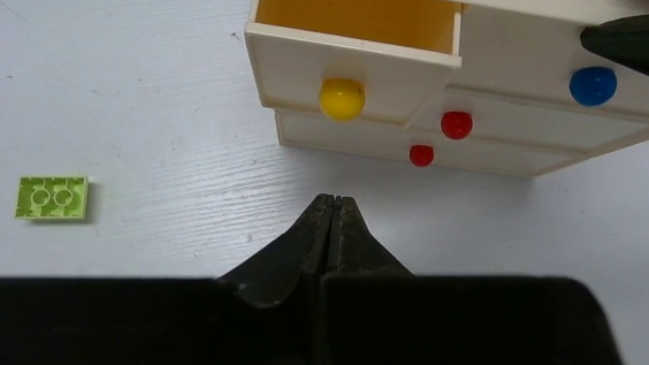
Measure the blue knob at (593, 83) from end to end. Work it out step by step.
True size ≈ 1.7 cm
Opposite edges: (593, 67), (593, 106)
Size in the image = 106 - 67 = 39 px
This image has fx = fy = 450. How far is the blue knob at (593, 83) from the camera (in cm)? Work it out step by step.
Depth = focal length · true size / size in the image = 450 · 1.7 / 39 = 19.6 cm
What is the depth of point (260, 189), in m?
0.373
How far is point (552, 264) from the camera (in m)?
0.386
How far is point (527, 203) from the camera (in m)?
0.395
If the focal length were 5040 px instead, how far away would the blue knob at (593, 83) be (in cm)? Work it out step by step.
Depth = focal length · true size / size in the image = 5040 · 1.7 / 39 = 219.7 cm
